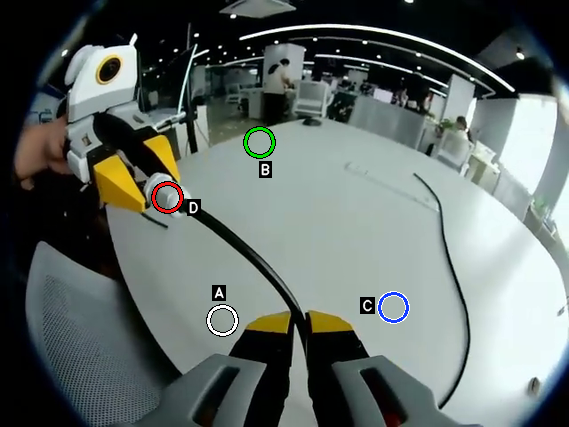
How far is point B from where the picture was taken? approx. 629 millimetres
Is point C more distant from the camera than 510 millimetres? no
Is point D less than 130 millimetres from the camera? yes
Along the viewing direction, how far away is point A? approx. 194 millimetres
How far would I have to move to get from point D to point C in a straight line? approx. 279 millimetres
